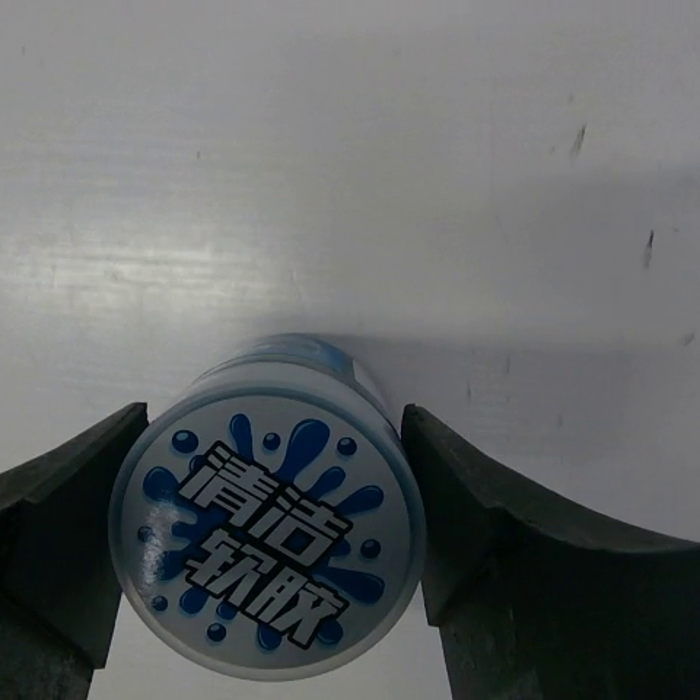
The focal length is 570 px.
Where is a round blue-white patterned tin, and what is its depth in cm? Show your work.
Position in the image: (266, 511)
Edge pixels: (124, 591), (402, 452)
Apparent size = sqrt((402 - 124)**2 + (591 - 452)**2) = 311 px
Actual size ~ 6.1 cm
Distance = focal length * actual size / apparent size = 570 * 6.1 / 311 = 11.2 cm
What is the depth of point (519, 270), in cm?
16.8
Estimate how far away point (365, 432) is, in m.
0.105
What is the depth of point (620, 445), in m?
0.171
